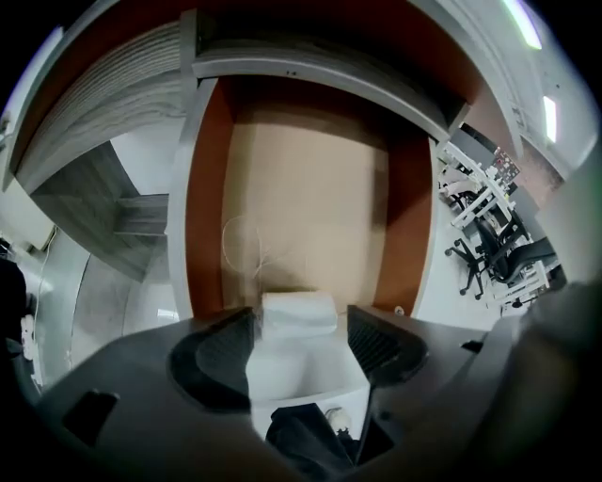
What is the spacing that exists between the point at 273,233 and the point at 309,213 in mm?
40

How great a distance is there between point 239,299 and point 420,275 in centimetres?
17.5

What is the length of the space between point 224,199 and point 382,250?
0.175 metres

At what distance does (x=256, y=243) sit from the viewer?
130mm

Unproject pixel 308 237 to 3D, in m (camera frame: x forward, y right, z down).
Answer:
(0.136, 0.007, -0.003)

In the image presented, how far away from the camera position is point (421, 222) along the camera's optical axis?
105mm

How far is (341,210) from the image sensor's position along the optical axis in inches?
5.41

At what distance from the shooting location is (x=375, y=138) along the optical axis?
0.133 metres

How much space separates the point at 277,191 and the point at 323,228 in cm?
5.5

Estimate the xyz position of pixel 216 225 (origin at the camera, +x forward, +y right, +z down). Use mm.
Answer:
(115, -75, -14)

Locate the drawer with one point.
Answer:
[205, 188]

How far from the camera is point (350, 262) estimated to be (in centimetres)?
14.6

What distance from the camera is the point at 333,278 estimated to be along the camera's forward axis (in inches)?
5.71

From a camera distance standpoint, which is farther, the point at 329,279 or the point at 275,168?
the point at 329,279

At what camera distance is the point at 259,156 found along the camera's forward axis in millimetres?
120

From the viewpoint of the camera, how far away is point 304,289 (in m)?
0.142
